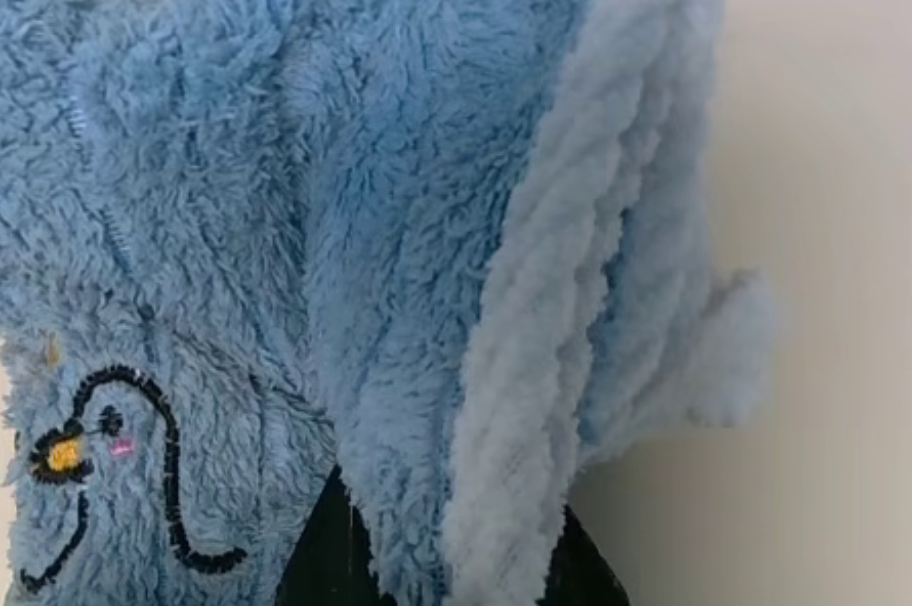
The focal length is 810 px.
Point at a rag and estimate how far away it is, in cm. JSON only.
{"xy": [257, 314], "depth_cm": 11.2}
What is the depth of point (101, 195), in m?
0.106
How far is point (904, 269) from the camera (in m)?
0.140
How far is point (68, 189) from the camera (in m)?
0.106
